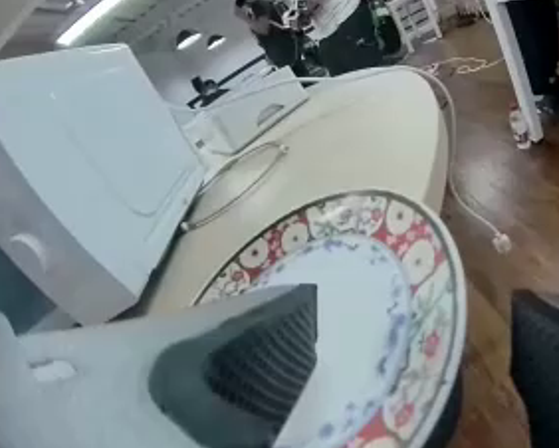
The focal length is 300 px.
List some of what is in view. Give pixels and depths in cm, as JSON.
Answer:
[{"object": "plate", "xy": [361, 312], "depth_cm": 14.0}]

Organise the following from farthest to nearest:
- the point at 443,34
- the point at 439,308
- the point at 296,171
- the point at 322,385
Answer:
the point at 443,34 → the point at 296,171 → the point at 322,385 → the point at 439,308

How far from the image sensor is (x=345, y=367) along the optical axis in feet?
0.418

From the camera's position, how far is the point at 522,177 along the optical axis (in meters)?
0.909

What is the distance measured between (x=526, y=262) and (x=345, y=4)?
155.1cm

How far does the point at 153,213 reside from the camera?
36.1cm

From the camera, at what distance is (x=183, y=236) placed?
1.348 feet

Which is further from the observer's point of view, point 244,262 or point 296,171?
point 296,171

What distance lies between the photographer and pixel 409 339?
0.357 feet

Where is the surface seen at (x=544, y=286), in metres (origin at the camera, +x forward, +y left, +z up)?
(0.640, -0.710, -0.228)

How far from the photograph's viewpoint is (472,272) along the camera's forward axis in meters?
0.852

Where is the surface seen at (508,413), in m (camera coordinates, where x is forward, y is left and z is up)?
(0.552, -0.480, -0.499)

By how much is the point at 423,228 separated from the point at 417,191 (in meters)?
0.052

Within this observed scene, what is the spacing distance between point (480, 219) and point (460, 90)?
1349 millimetres

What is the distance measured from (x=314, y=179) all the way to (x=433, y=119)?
4.95 inches

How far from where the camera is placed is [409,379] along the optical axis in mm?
97

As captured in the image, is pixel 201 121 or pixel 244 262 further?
pixel 201 121

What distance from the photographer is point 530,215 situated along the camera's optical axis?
795 mm
